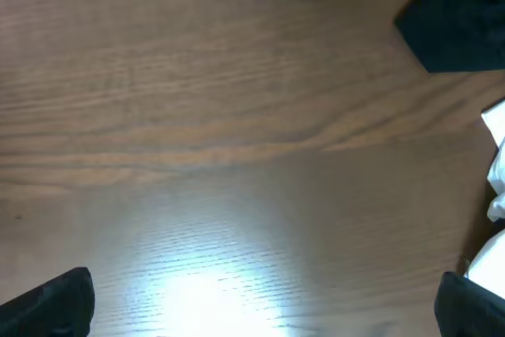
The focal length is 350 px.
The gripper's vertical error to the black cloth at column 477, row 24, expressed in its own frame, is 6 cm up.
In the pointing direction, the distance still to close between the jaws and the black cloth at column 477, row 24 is 27 cm.
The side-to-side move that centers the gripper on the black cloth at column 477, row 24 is 19 cm right.
